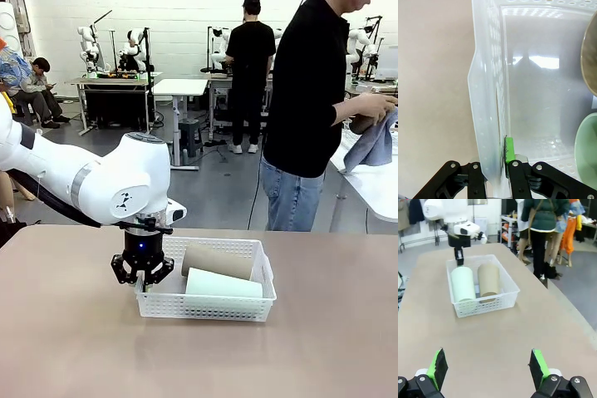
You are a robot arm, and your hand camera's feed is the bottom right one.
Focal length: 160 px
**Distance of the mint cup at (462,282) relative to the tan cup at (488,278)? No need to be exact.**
9 cm

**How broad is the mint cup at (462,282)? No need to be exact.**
7 cm

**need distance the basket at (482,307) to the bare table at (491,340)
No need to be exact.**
11 cm

